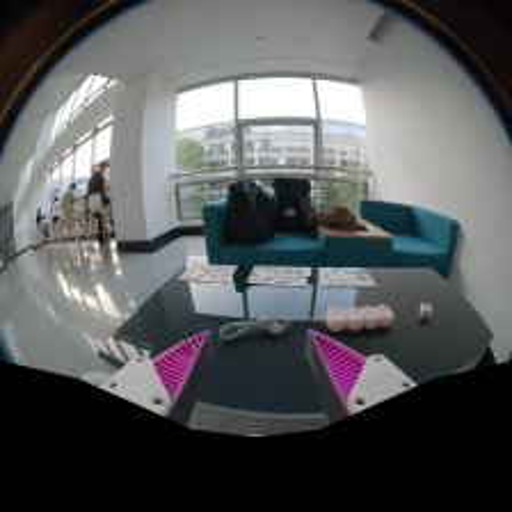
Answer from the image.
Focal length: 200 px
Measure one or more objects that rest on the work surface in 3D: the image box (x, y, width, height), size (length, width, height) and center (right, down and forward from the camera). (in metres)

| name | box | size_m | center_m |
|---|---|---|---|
| white coiled cable | [219, 318, 71, 23] | [0.165, 0.040, 0.025] | [-0.003, 0.172, 0.453] |

